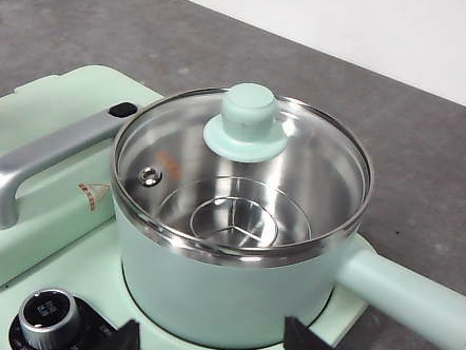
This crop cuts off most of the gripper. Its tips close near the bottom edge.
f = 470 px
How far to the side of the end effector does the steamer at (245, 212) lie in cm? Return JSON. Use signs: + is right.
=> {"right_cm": 2.2}
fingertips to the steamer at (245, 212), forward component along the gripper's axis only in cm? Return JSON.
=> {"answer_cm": 19.0}
